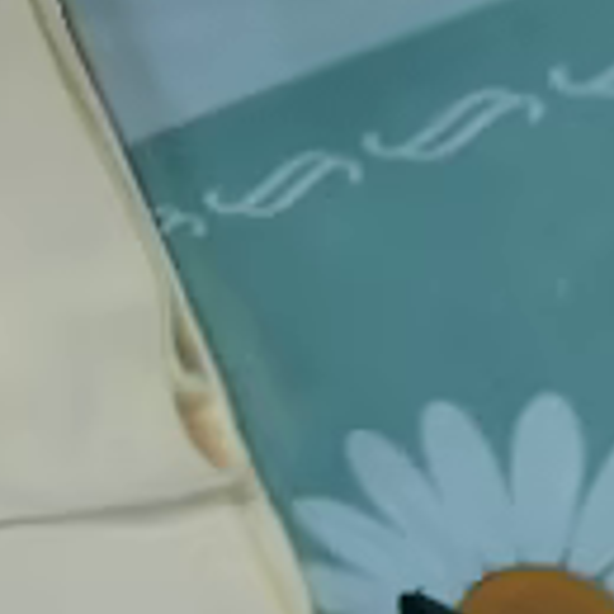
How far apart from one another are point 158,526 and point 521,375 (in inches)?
4.01

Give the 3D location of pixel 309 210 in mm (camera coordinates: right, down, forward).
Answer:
(0, -20, 231)

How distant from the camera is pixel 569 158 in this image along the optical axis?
216mm

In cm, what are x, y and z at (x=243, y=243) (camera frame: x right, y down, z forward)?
(-1.4, -1.4, 23.7)

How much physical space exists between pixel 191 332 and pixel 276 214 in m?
0.036

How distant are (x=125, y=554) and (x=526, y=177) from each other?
142mm

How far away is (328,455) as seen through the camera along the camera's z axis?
25.3 cm

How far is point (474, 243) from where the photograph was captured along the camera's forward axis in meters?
0.225

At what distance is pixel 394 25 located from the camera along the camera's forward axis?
21.4cm

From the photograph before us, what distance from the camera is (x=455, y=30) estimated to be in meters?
0.212

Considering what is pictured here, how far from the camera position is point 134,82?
0.230 meters

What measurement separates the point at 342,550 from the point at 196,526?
0.125ft

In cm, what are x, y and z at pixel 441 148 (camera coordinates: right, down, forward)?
(2.6, -3.1, 22.0)

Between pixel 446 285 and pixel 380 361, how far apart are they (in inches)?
0.90

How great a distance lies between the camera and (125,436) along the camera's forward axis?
0.872 feet

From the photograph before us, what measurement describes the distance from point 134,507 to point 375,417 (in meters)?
0.071

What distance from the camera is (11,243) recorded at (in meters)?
0.251

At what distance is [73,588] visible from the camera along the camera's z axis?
291 mm
